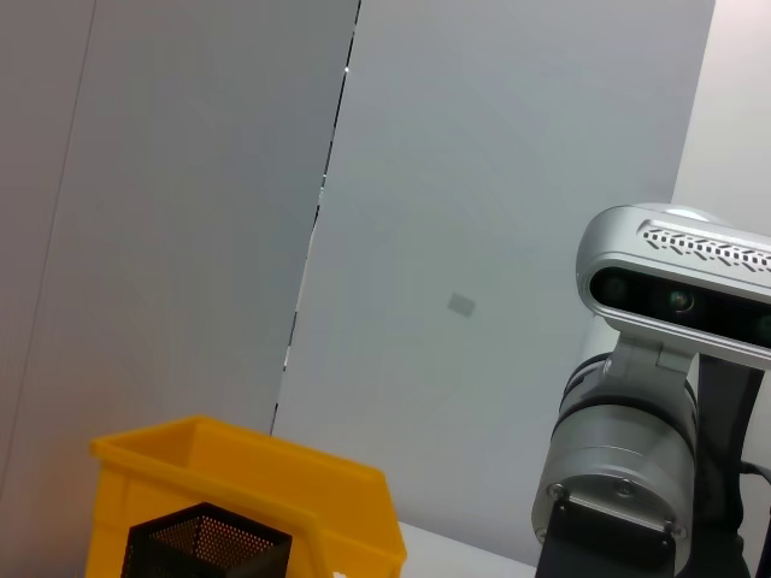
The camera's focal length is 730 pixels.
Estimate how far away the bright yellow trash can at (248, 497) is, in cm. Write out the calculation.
Actual size ≈ 22.1 cm
Opposite edges: (96, 497), (389, 497)
Size in pixels = 389 − 96 = 293 px
Distance = focal length × actual size / size in pixels = 730 × 22.1 / 293 = 55.1 cm
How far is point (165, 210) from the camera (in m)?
0.63
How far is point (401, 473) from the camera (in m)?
0.87
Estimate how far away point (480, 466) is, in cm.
85.1
